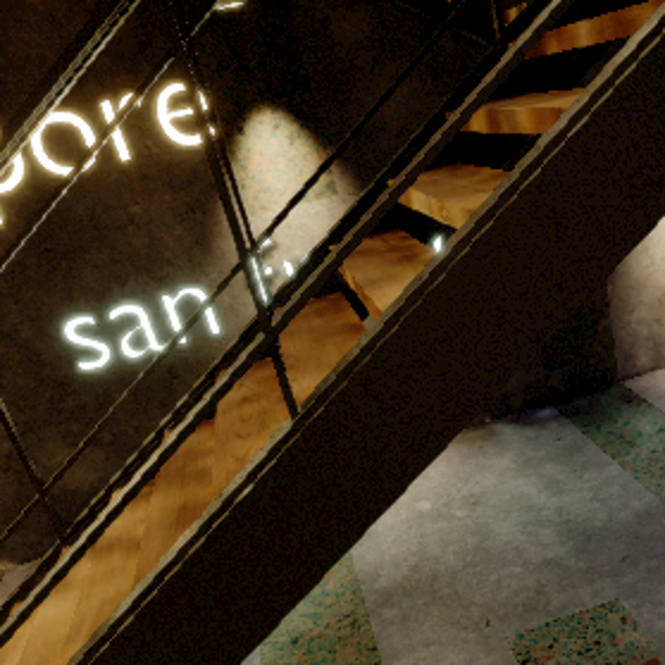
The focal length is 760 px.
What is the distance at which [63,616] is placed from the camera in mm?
2430

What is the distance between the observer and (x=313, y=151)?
14.2ft

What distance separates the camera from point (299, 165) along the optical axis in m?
4.34

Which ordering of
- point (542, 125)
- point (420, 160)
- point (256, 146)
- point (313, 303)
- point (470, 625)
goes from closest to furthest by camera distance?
point (420, 160) < point (542, 125) < point (313, 303) < point (470, 625) < point (256, 146)

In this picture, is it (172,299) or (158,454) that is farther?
(172,299)

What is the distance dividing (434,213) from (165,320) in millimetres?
2669

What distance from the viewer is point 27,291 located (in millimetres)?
4344

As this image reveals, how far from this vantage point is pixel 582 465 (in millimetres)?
3983

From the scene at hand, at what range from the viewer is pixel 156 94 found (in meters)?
4.19

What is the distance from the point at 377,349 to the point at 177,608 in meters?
0.73

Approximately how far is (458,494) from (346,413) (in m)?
2.63

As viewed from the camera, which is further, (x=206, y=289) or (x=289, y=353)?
(x=206, y=289)

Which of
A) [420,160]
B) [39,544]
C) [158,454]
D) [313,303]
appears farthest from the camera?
[39,544]

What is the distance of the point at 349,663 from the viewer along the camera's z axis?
9.85ft

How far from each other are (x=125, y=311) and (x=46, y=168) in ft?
2.61

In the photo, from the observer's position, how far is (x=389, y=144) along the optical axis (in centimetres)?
437

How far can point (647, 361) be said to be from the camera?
487cm

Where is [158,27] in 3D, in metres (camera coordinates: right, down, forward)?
(-0.82, -1.46, 4.12)

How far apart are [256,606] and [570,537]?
216 centimetres

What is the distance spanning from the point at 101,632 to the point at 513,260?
4.02ft

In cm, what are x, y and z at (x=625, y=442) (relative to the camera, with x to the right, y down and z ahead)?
(166, 63, 410)

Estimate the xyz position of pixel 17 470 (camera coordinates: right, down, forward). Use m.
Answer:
(-1.79, 0.83, 4.57)
